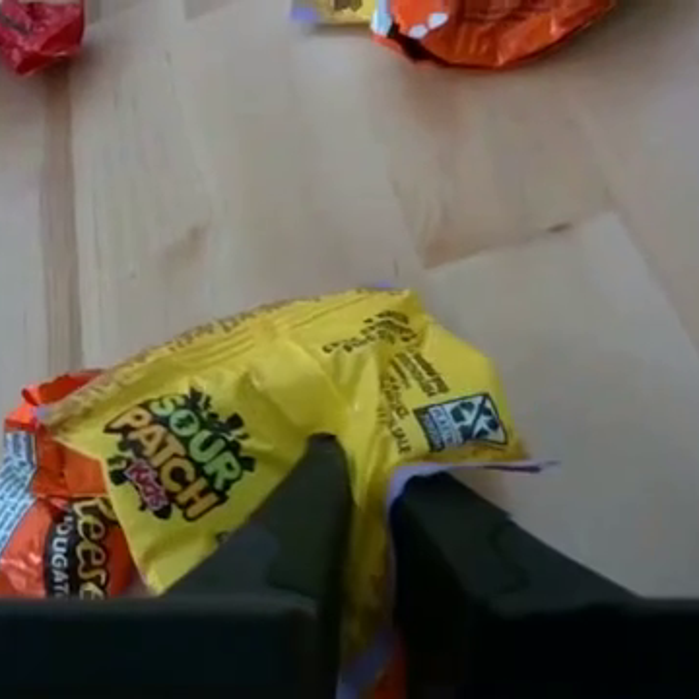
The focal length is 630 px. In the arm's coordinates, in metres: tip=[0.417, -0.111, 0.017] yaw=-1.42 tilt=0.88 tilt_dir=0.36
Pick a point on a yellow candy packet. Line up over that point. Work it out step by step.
Yellow candy packet: pixel (284, 412)
Spot straight below the gripper: (360, 465)
Error right in the image ≈ -0.010 m
Error up in the image ≈ 0.005 m
Image right, in the arm's axes = (cos(yaw), sin(yaw)) = (cos(-1.42), sin(-1.42)) = (0.150, -0.989)
Image up, in the arm's axes = (-sin(yaw), cos(yaw)) = (0.989, 0.150)
Move = error right × image right + error up × image up = -0.010 × (0.150, -0.989) + 0.005 × (0.989, 0.150) = (0.003, 0.011) m
Goal = tip + move = (0.417, -0.111) + (0.003, 0.011) = (0.420, -0.100) m
Distance to move = √(0.003² + 0.011²) = 0.011 m
Lined up before the move (within 0.02 m)? 0.011 < 0.02, so yes
